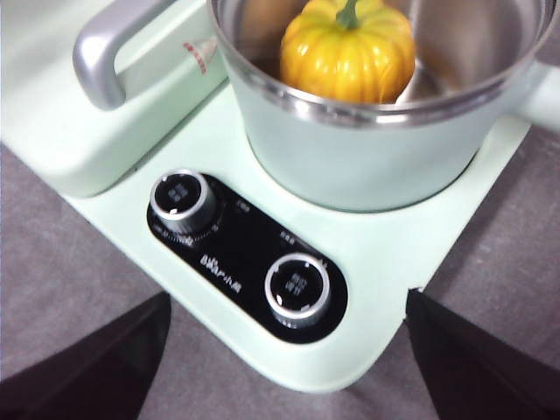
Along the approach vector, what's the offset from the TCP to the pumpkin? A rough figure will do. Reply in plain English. 0.12 meters.
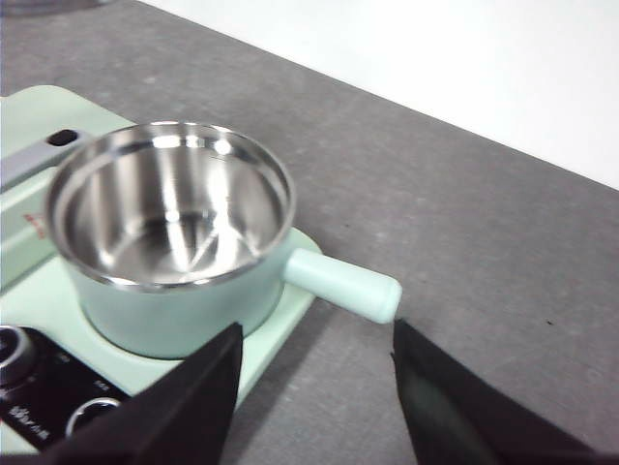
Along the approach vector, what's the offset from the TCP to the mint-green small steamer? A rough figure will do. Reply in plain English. 0.23 meters.
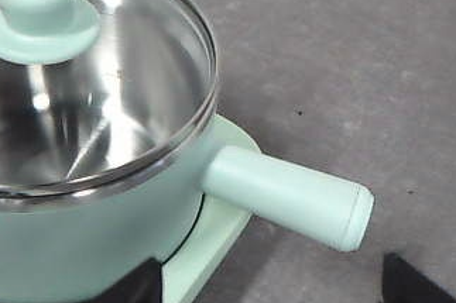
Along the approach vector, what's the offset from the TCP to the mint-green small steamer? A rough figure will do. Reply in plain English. 0.11 meters.
